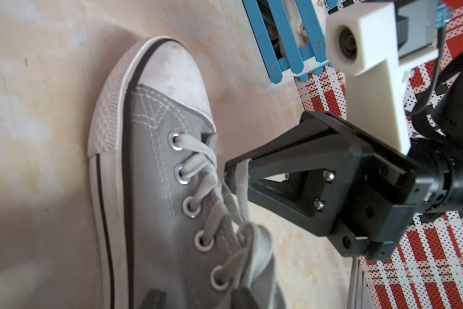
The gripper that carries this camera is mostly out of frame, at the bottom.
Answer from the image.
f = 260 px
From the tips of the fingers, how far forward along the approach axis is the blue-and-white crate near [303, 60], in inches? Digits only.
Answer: 15.6
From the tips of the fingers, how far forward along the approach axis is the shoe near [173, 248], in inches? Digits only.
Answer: 0.8
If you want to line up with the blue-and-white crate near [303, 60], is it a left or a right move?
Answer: right
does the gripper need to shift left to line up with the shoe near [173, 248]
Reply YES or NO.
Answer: YES
